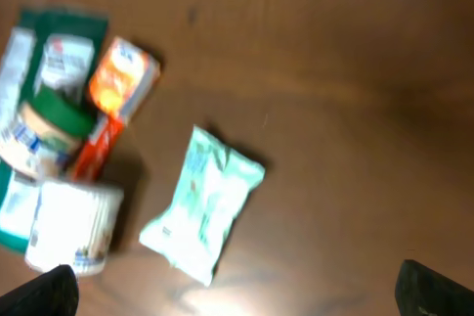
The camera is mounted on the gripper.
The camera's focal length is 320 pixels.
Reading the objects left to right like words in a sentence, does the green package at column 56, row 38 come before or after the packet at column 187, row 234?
Before
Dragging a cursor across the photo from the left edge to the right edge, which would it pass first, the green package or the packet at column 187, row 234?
The green package
